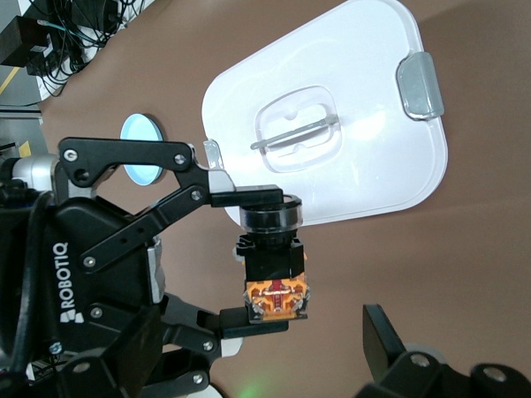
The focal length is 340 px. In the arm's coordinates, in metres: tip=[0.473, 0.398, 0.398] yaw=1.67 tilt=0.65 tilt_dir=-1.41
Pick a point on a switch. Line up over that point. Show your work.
Switch: pixel (275, 270)
Spot straight below the gripper: (446, 193)
Offset right in the image ≈ -0.021 m
Offset up in the image ≈ 0.004 m
Image right, in the arm's axes = (cos(yaw), sin(yaw)) = (cos(1.67), sin(1.67)) = (-0.099, 0.995)
Image up, in the arm's axes = (-sin(yaw), cos(yaw)) = (-0.995, -0.099)
Move = offset right × image right + offset up × image up = -0.021 × (-0.099, 0.995) + 0.004 × (-0.995, -0.099) = (-0.002, -0.021) m
New position = tip + move = (0.473, 0.398) + (-0.002, -0.021) = (0.471, 0.377) m
Distance to move = √((-0.002)² + (-0.021)²) = 0.021 m
Lined up before moving (within 0.02 m)? 0.021 ≥ 0.02, so no
